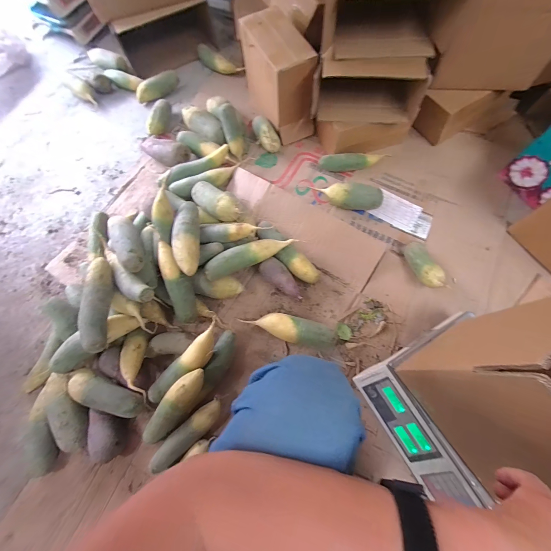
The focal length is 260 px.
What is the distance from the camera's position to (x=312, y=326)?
0.642 m

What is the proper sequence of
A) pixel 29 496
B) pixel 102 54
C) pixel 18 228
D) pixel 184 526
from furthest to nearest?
pixel 102 54, pixel 18 228, pixel 29 496, pixel 184 526

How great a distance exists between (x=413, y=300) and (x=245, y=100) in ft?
3.127

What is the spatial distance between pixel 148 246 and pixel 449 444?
2.651 ft

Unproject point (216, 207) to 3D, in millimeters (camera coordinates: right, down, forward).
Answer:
(-153, -178, 681)

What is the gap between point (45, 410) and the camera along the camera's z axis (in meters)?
0.588

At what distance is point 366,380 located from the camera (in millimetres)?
621

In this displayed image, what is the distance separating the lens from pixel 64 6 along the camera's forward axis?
1007 millimetres

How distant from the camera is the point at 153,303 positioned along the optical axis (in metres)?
0.687

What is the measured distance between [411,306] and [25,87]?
1730mm

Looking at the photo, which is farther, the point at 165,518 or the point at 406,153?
the point at 406,153

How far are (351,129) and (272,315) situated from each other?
601 millimetres

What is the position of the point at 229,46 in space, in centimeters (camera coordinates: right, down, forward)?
(-19.4, -96.6, 110.0)

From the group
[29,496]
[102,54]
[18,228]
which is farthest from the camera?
[102,54]

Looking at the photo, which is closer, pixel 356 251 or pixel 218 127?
pixel 356 251

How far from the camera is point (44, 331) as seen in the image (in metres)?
0.712

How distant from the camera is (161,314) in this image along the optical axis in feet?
2.257

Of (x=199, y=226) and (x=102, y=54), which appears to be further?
(x=102, y=54)

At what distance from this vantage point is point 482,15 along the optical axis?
593 mm

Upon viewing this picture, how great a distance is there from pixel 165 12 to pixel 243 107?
0.387 m

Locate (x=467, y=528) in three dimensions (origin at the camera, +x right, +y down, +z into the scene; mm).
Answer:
(123, 162, 167)

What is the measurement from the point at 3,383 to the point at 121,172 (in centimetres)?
68.7

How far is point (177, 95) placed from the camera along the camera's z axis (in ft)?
3.349
